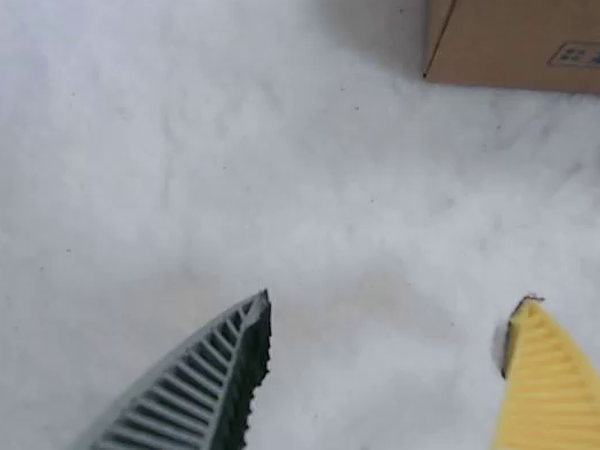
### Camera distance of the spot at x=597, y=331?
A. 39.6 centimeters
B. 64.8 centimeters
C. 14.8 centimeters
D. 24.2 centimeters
C

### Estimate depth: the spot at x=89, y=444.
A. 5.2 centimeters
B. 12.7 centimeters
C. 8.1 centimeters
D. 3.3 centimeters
C

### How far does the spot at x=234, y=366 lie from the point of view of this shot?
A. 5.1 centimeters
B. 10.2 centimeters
B

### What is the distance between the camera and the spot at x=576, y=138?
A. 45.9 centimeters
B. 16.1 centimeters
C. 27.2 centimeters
B

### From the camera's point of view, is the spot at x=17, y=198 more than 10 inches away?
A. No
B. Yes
A

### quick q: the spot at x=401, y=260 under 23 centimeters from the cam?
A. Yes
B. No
A

